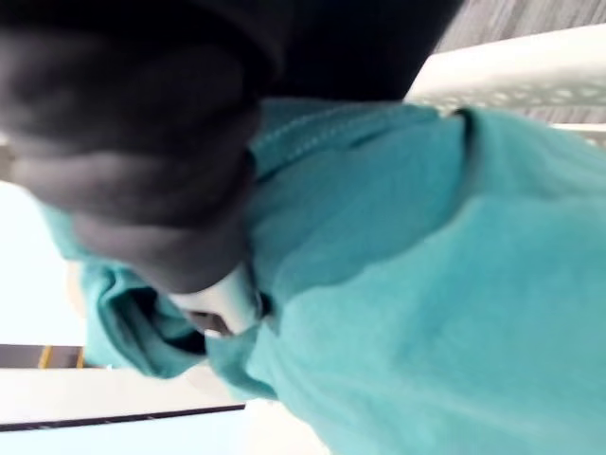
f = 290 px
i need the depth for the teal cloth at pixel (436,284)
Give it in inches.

It's 3.0 in away.

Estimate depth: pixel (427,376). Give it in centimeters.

7.3 cm from the camera.

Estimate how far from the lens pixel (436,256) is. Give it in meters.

About 0.077 m from the camera.

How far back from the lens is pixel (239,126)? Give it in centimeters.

It's about 6.0 cm away.

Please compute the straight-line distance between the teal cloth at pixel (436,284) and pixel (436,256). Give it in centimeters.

Estimated: 0.8 cm.

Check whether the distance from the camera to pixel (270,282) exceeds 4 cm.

yes

